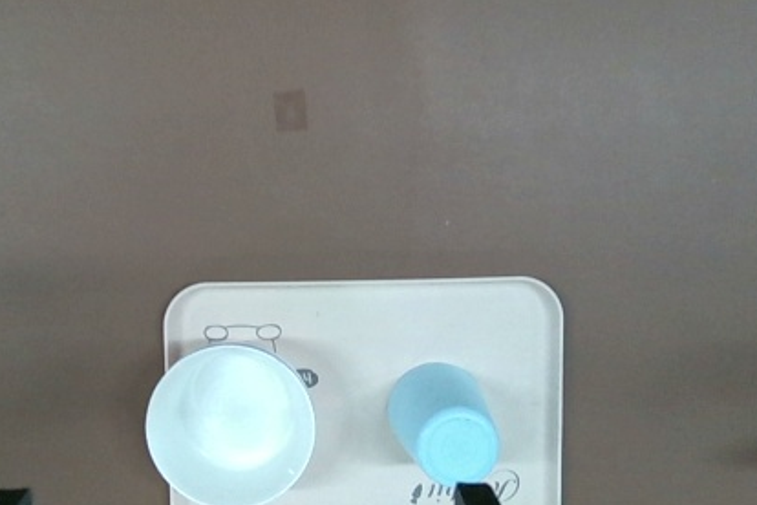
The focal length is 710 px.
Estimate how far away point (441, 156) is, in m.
0.541
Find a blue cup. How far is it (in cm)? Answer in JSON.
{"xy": [439, 416], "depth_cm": 47.1}
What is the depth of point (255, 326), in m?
0.550
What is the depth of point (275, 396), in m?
0.534
